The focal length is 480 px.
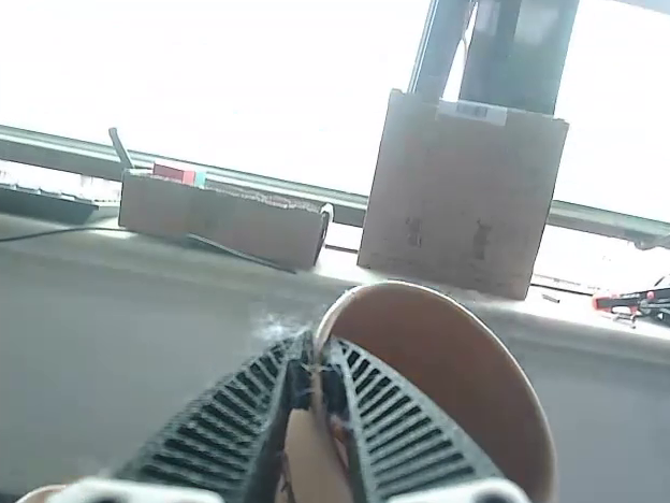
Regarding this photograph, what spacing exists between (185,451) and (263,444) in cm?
1.4

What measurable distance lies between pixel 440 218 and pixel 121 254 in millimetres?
325

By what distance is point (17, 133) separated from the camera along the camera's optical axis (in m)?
1.044

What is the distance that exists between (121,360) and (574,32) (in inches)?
27.07

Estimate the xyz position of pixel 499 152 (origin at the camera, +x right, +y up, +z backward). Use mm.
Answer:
(177, 106, -515)

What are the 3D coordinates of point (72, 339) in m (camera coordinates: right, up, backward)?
(-0.255, -0.085, -0.480)

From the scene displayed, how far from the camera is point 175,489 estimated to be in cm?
7.6

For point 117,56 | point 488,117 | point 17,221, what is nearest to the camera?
point 17,221

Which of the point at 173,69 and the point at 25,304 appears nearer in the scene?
the point at 25,304

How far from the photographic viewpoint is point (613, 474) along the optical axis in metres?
0.519

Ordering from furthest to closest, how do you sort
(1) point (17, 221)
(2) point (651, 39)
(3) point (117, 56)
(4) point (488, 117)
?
(3) point (117, 56), (2) point (651, 39), (4) point (488, 117), (1) point (17, 221)

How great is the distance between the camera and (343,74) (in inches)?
39.28

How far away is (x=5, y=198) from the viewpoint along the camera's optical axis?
0.457 meters

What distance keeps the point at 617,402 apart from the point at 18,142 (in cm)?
114.9

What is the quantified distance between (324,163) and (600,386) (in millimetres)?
691

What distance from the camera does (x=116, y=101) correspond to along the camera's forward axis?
103.7cm

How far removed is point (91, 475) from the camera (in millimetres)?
492

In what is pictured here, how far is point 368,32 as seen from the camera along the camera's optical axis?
3.210ft

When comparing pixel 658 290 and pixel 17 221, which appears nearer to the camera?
pixel 17 221

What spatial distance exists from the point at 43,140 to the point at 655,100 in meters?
1.239

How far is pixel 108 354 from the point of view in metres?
0.483

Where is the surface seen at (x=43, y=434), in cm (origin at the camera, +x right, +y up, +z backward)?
(-28.8, -18.1, -48.7)

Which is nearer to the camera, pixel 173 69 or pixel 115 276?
pixel 115 276
